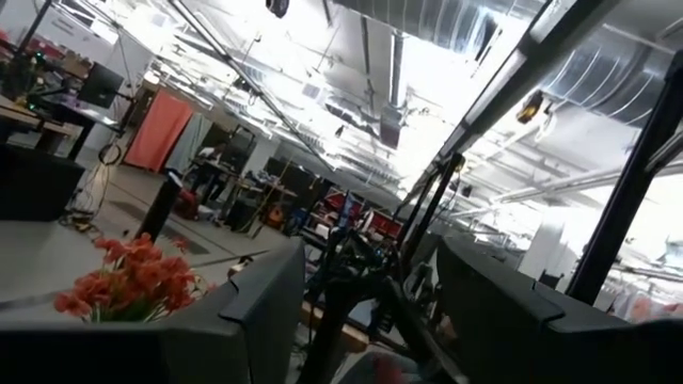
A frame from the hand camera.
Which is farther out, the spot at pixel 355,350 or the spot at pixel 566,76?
the spot at pixel 566,76
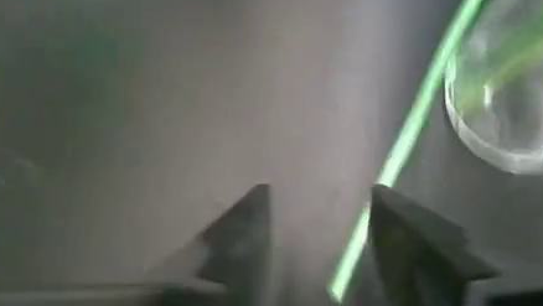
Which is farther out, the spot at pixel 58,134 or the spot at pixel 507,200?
the spot at pixel 58,134
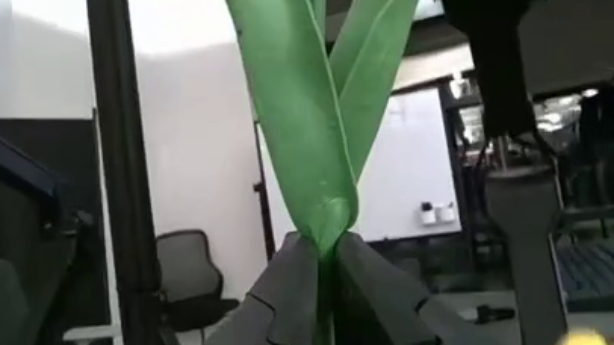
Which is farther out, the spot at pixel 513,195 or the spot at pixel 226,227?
the spot at pixel 226,227
